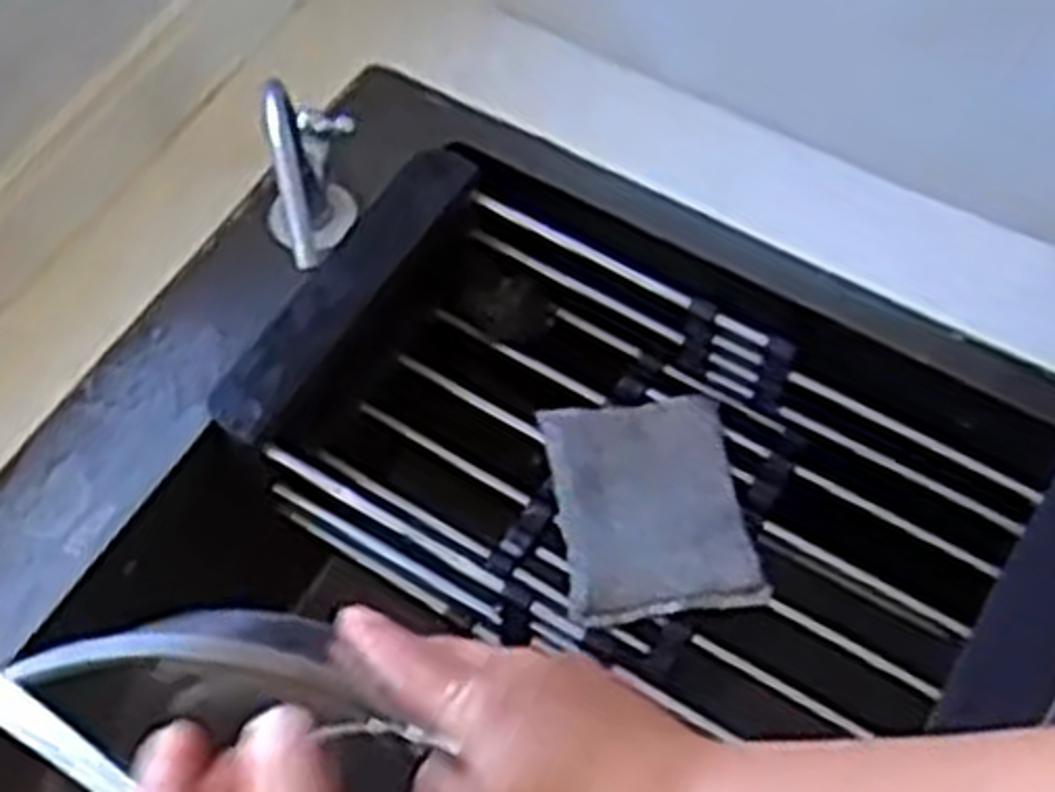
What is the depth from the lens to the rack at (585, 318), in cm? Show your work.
Edges: (282, 306), (966, 646)
Physical size parallel to the image plane ≈ 36.3 cm
Size in the image = √((966 − 282)² + (646 − 306)²) = 764 px
Focal length ≈ 1530 px
Distance = focal length × physical size / size in the image = 1530 × 36.3 / 764 = 72.7 cm
